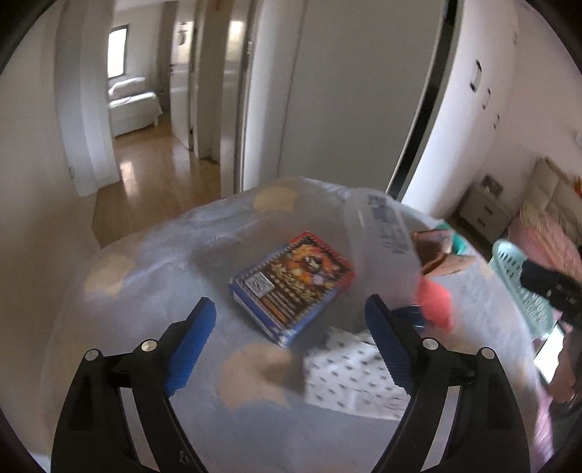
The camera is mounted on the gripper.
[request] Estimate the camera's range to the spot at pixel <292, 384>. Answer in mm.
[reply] 131 millimeters
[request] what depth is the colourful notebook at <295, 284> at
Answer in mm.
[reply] 171 millimeters
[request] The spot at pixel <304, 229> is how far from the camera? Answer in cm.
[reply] 23.9 centimeters
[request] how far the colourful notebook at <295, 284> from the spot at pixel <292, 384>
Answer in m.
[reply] 0.076 meters
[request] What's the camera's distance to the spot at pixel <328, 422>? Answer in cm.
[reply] 11.3 centimeters
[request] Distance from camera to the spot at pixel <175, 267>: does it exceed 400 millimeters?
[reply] No
